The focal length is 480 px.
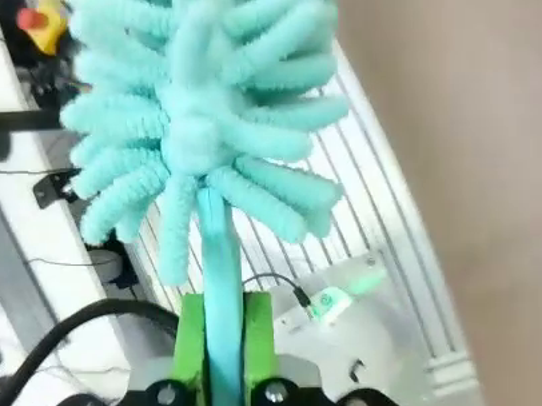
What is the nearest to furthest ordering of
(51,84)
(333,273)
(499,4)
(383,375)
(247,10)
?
(247,10) < (499,4) < (383,375) < (333,273) < (51,84)

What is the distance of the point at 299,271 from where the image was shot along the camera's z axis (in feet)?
2.311

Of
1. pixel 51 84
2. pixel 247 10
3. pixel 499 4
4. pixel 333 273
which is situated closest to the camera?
pixel 247 10

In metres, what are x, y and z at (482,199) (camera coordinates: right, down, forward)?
(0.210, -0.004, 0.449)

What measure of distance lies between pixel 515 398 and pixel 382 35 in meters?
0.413

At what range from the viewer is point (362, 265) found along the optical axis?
65.0cm

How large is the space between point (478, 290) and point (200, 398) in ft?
1.402

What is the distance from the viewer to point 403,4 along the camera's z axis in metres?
0.447

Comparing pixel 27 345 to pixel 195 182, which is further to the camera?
pixel 27 345

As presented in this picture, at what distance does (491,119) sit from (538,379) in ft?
0.915

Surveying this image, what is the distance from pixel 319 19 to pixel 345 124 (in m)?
0.546

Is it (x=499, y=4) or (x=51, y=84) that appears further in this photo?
(x=51, y=84)

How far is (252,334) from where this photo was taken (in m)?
0.121

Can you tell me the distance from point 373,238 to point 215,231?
556 mm

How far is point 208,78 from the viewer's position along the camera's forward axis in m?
0.102

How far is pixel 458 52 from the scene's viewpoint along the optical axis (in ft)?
1.425

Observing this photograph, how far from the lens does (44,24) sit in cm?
74.4

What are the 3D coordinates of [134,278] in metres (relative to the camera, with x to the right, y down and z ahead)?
(-0.241, 0.135, 0.826)

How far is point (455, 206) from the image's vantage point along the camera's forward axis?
1.514 ft

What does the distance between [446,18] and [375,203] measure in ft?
0.904

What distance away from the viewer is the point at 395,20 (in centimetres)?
45.4

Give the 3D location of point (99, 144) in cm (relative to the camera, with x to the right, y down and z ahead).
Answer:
(-4.3, -1.5, 11.6)

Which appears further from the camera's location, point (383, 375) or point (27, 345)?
point (27, 345)
